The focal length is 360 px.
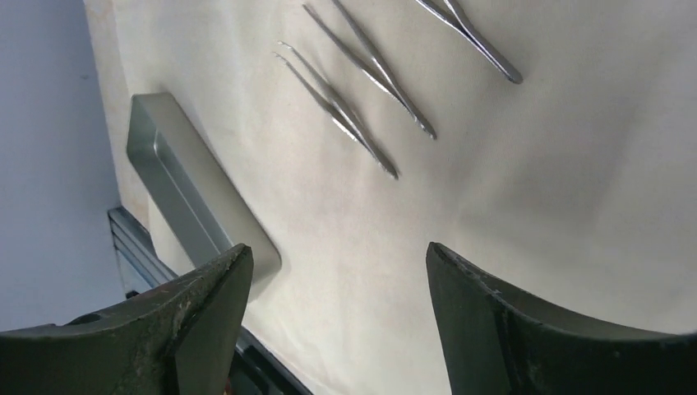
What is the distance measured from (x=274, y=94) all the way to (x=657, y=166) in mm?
197

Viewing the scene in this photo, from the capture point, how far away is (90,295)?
610 millimetres

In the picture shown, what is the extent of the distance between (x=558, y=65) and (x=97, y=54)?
492 mm

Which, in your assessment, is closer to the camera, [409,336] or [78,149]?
[409,336]

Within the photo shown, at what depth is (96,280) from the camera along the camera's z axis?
1.998 ft

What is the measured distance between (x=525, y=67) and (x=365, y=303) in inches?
6.45

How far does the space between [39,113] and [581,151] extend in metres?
0.591

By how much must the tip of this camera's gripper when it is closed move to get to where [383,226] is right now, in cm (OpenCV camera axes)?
(2.4, -0.5, 5.5)

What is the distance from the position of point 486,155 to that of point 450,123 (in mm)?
22

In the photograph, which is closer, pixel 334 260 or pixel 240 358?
pixel 334 260

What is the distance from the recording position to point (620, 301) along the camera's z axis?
138mm

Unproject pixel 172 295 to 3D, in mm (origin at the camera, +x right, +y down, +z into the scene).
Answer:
(-44, 24, 89)

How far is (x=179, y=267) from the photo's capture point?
1.338 ft

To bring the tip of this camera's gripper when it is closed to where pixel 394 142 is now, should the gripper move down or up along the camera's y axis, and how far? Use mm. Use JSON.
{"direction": "up", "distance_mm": 50}

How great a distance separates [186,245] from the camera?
0.342m

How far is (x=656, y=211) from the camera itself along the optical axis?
0.122m

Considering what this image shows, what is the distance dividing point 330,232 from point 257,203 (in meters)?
0.076

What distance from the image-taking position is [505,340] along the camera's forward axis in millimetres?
77

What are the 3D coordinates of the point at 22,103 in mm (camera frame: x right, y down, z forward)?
(-406, -120, 437)

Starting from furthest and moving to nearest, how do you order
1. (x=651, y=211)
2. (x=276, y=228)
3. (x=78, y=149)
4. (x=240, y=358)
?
1. (x=78, y=149)
2. (x=240, y=358)
3. (x=276, y=228)
4. (x=651, y=211)

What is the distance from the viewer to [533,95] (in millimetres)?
136

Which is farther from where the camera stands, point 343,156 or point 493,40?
point 343,156

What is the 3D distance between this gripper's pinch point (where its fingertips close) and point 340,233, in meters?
0.080

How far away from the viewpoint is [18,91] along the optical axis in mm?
430

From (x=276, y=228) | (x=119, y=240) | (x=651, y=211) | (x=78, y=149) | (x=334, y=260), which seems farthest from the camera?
(x=119, y=240)

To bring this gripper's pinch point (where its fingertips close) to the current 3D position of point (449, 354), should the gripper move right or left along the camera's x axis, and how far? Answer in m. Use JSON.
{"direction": "right", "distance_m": 0.037}

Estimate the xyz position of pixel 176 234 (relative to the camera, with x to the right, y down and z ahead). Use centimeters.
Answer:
(-16.8, 3.4, 34.5)
